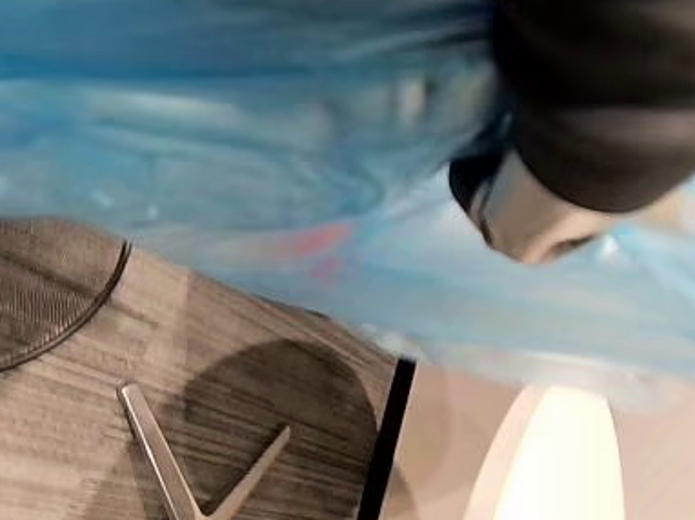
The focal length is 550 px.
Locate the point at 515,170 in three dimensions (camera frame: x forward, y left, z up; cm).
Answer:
(8.1, -2.6, 1.4)

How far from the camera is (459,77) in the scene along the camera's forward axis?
0.094 m

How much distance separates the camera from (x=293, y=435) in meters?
1.047

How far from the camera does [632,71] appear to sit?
0.181 ft

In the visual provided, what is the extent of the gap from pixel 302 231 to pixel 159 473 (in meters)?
0.810

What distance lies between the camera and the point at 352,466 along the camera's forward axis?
3.896 feet

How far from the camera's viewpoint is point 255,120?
93 millimetres

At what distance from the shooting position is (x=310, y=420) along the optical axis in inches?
42.59

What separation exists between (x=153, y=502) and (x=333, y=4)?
0.888m

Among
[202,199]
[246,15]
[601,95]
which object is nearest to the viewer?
[601,95]

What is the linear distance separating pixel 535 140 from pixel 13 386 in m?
0.783

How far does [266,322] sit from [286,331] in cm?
5.3

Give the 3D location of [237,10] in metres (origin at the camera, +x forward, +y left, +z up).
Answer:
(0.101, 0.020, 0.046)

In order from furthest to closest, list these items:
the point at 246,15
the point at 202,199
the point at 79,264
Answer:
1. the point at 79,264
2. the point at 202,199
3. the point at 246,15

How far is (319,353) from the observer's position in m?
1.095

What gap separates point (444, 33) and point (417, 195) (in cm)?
2.9

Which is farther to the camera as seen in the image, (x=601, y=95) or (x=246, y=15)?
(x=246, y=15)

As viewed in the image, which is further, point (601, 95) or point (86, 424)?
point (86, 424)

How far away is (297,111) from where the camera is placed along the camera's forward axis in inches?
3.52

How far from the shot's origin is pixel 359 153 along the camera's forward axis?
9.3cm

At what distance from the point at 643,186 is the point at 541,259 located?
0.102 ft

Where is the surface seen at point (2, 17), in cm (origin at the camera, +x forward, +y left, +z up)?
(9.7, 5.7, 4.1)
